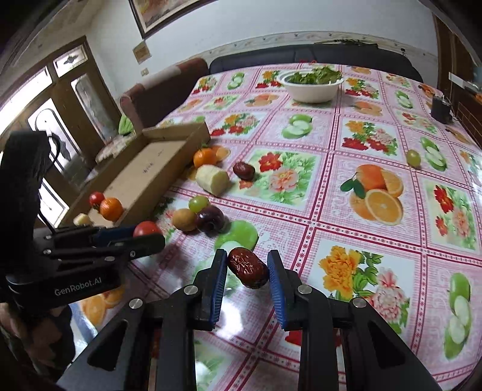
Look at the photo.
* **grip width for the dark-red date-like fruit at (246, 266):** 1.8cm
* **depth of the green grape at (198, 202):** 19.7cm
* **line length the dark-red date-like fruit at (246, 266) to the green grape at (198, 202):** 11.2cm
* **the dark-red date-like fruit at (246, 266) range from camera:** 10.7cm
